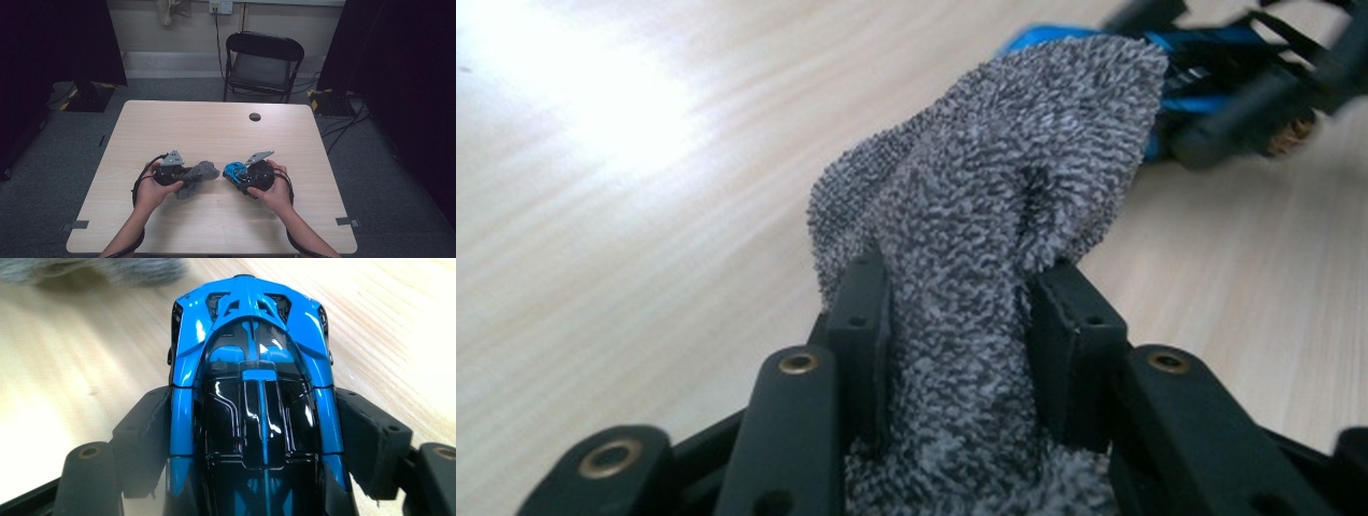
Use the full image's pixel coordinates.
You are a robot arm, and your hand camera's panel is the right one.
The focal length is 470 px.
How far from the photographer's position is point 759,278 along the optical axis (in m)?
0.168

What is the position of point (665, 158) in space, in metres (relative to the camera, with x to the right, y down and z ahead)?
(-0.105, -0.043, 0.197)

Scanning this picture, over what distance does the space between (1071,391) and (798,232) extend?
131 mm

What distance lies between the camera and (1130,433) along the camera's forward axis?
0.227ft

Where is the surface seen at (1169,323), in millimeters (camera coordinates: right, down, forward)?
(96, 24, 174)

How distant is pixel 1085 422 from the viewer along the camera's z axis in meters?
0.076

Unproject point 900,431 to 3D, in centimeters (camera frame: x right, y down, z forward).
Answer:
(-0.2, 3.0, 8.0)

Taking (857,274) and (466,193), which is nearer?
(857,274)

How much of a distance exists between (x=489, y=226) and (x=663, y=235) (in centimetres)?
6.1

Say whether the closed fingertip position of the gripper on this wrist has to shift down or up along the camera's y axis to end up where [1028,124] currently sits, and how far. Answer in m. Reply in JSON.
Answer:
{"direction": "up", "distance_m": 0.034}

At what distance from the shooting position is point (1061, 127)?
9.0 cm

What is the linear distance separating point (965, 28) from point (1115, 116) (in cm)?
22.5

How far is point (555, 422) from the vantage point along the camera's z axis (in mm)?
133

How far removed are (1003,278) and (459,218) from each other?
0.202 metres

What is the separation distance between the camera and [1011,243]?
87 mm

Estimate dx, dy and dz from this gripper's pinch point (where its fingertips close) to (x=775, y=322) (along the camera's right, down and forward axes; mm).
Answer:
(-56, 14, 45)

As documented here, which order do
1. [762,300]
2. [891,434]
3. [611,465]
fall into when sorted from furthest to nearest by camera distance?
[762,300] → [891,434] → [611,465]

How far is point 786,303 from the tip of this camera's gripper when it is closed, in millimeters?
73

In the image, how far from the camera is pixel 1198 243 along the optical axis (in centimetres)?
19.9

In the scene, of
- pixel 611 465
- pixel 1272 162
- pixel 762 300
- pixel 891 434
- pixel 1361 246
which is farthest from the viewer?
pixel 1272 162

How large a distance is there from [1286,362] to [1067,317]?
14.8 cm

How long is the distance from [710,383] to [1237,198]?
0.782 ft

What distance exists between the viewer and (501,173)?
18.4cm

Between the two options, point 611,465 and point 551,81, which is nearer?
point 611,465

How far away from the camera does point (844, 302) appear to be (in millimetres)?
83

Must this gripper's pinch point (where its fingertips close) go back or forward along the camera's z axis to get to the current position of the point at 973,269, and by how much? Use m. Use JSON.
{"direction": "back", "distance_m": 0.029}
